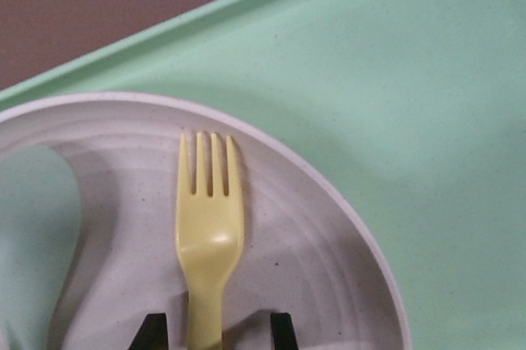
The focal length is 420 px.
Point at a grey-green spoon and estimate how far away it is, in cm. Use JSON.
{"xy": [28, 216], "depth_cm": 14.2}
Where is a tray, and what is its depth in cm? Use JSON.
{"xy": [416, 59], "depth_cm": 15.1}
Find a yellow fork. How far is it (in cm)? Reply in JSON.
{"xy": [207, 214], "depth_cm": 14.8}
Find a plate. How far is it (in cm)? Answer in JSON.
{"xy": [312, 263], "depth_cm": 15.8}
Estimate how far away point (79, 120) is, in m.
0.143
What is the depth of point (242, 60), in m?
0.155
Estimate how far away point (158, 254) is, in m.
0.162
